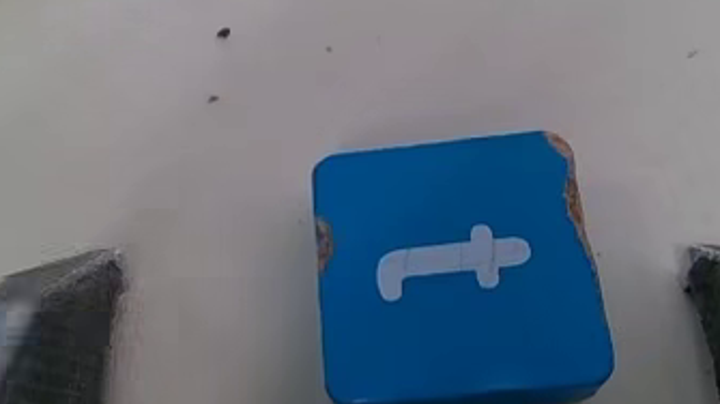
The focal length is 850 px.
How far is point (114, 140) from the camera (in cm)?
11.3
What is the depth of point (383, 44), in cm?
11.7
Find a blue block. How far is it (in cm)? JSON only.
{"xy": [461, 295], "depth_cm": 9.0}
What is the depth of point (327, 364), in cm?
8.8
